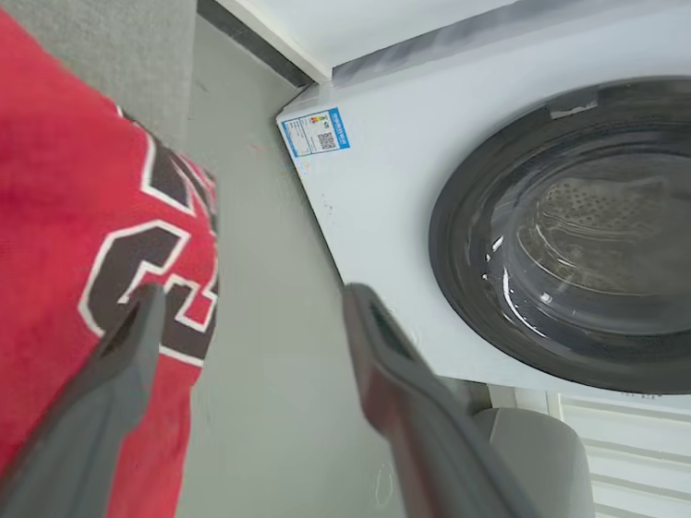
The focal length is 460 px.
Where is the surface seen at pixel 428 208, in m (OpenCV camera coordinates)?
(0.127, -0.081, 0.767)

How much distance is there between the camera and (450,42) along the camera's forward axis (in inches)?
28.41

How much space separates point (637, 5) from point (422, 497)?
2.144 feet

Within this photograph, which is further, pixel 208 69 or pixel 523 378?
pixel 523 378

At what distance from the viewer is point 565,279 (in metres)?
0.750

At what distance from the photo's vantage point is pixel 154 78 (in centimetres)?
17.9

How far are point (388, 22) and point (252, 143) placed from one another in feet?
0.897

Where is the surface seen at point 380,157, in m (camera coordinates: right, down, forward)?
(0.051, -0.160, 0.745)

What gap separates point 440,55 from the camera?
685 millimetres

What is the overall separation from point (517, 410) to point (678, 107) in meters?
1.208

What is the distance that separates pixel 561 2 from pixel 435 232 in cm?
34.3

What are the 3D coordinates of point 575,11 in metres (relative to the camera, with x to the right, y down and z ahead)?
(0.279, -0.305, 0.624)

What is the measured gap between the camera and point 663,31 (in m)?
0.539

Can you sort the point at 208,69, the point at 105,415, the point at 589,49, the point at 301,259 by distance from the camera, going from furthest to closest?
the point at 301,259, the point at 208,69, the point at 589,49, the point at 105,415

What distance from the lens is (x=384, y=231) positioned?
827mm

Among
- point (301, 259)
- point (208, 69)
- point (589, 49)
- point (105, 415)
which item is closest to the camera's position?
point (105, 415)

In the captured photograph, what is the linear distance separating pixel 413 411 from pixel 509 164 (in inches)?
24.95

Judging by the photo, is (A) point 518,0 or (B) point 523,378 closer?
(A) point 518,0

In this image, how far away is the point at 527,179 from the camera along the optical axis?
0.674 meters

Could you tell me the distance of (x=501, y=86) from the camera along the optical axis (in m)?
0.624

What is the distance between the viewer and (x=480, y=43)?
2.162 feet

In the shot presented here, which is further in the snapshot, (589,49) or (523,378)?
(523,378)

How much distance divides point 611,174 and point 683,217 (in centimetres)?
10.0
